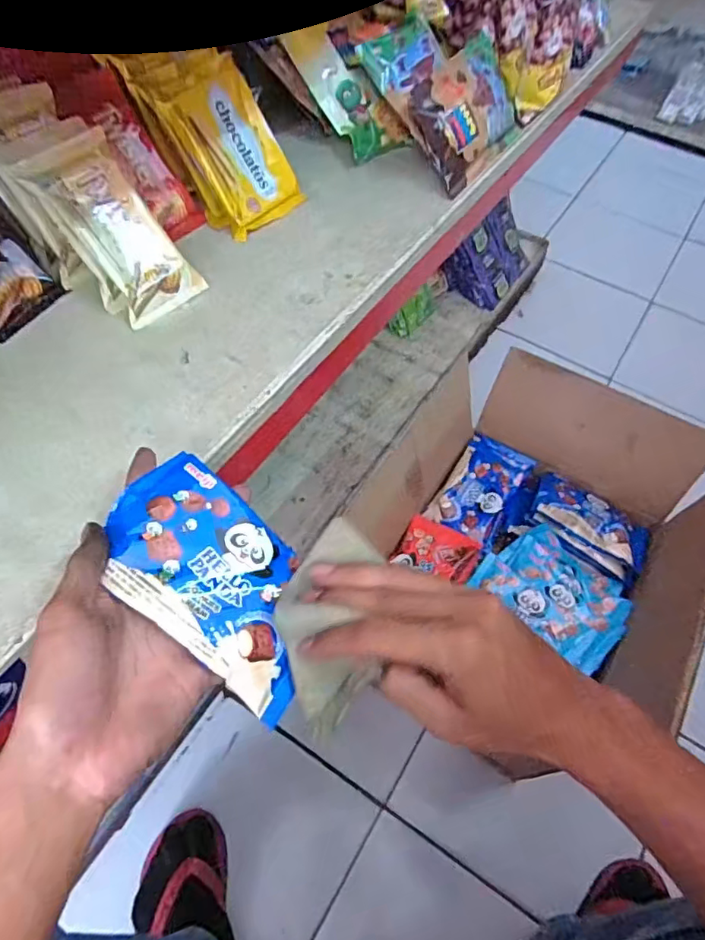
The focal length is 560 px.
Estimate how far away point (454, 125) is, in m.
0.591
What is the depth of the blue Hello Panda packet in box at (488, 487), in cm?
75.4
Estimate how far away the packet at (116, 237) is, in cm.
46.2
